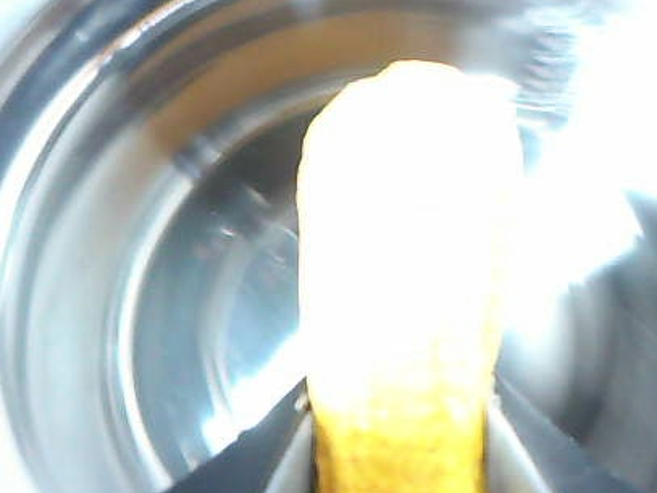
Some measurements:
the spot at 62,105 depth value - 229 millimeters
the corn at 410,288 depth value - 110 millimeters
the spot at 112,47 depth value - 231 millimeters
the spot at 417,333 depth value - 110 millimeters
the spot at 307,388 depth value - 124 millimeters
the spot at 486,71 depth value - 243 millimeters
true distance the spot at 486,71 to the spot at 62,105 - 134 millimeters
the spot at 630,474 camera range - 228 millimeters
